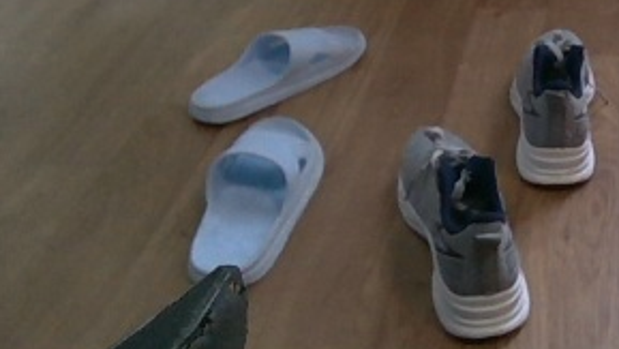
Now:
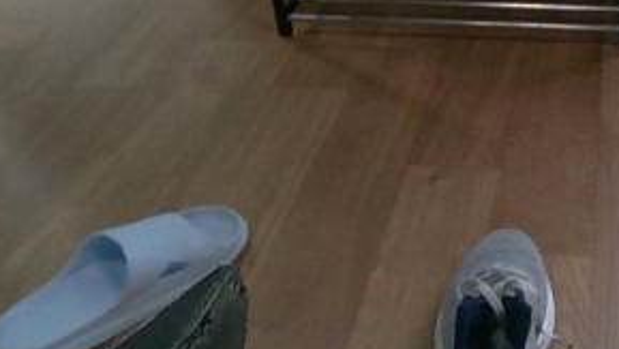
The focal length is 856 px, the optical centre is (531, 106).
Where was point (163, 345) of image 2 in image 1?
on the gripper
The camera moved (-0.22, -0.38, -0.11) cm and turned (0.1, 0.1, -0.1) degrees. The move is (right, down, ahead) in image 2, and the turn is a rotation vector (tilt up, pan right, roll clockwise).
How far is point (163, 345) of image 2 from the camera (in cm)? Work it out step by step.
Match in image 1: it moves with the camera, so can't triangulate
Estimated depth ≈ 8.2 cm
